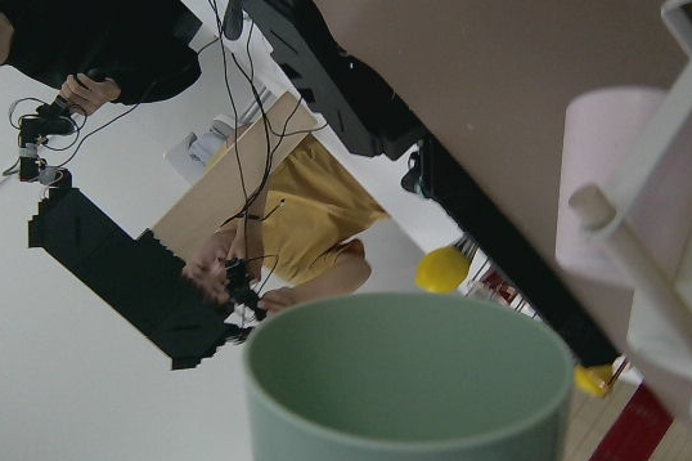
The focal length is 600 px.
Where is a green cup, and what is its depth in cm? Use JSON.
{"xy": [396, 404], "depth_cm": 18.1}
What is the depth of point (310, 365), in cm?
17.3
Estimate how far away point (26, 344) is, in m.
2.36
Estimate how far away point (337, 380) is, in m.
0.18
